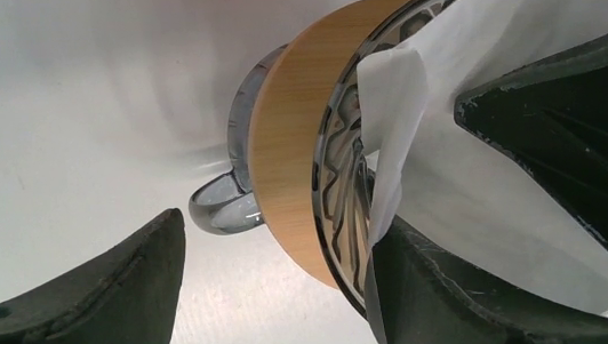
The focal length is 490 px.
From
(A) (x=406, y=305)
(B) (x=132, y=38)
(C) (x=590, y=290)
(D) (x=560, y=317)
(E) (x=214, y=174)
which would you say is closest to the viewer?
(D) (x=560, y=317)

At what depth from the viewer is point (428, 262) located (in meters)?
0.100

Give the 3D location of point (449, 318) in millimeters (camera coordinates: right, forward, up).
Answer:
(23, 81, -24)

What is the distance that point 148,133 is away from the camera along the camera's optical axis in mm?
269

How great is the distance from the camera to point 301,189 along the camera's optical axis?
0.619ft

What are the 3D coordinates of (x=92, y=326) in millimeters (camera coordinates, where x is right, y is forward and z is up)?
(-33, 75, -24)

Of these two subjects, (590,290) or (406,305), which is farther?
(590,290)

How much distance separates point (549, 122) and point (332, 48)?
0.077 metres

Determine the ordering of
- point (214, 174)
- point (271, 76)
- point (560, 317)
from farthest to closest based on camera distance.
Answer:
point (214, 174)
point (271, 76)
point (560, 317)

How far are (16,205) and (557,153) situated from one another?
254 millimetres

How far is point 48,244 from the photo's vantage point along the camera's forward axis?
26.3 cm

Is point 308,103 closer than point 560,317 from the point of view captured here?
No

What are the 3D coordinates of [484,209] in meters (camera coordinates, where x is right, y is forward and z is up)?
(0.059, 0.165, -0.012)

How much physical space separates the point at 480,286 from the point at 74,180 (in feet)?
0.767

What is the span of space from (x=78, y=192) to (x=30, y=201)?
2.5 cm

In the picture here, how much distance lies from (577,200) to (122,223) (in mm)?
222

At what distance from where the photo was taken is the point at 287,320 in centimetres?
30.9

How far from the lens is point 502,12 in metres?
0.131

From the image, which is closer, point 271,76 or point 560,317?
point 560,317

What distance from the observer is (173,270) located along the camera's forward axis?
130 millimetres

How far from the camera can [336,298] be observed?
1.039 feet

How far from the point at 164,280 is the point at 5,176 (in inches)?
7.17

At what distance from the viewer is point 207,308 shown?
294 mm
